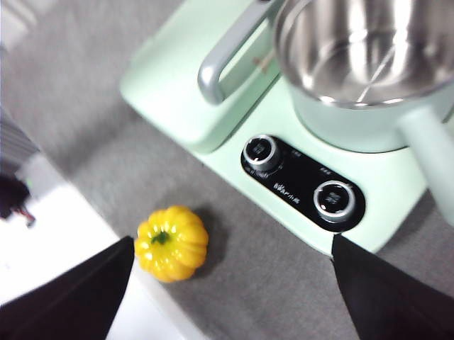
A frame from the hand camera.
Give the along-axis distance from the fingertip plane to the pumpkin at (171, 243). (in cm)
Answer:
Around 18.0 cm to go.
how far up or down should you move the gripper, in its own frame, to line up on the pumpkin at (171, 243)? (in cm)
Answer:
Move the gripper 12.2 cm down.
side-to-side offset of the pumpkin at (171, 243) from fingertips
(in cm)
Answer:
That's 6.5 cm left.
